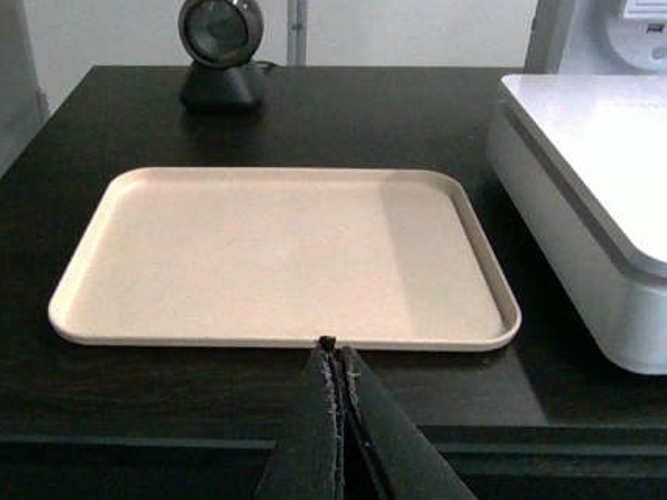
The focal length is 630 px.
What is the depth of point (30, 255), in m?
0.48
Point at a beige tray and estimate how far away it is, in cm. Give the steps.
Location: (374, 258)
Edges: (75, 254), (495, 261)
Size in pixels = sqrt((495 - 75)**2 + (261 - 254)**2) = 420 px
Real size ~ 30.2 cm
Depth = focal length * real size / size in pixels = 630 * 30.2 / 420 = 45.3 cm
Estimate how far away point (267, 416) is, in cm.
34.9
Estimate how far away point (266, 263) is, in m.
0.46
